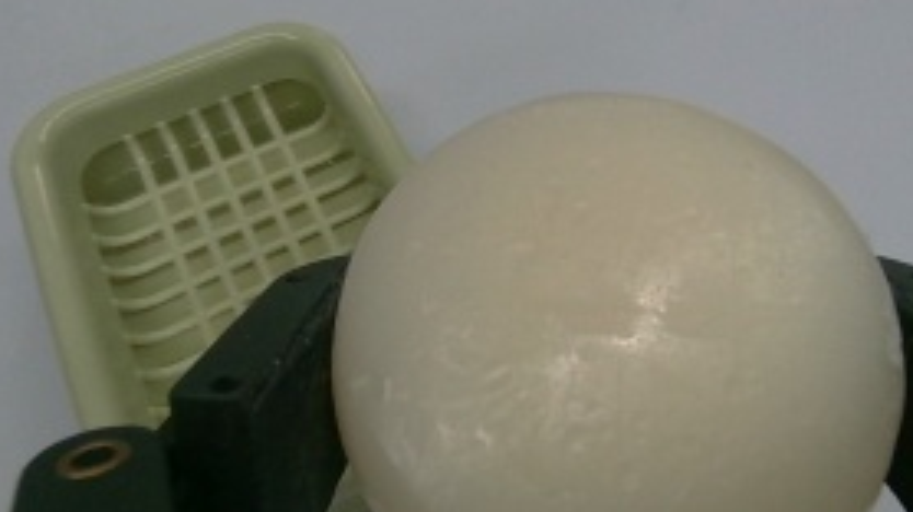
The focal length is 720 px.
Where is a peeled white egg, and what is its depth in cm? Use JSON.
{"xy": [619, 356], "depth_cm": 6.4}
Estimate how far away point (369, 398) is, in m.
0.067
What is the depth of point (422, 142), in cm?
21.2
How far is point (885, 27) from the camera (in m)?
0.238
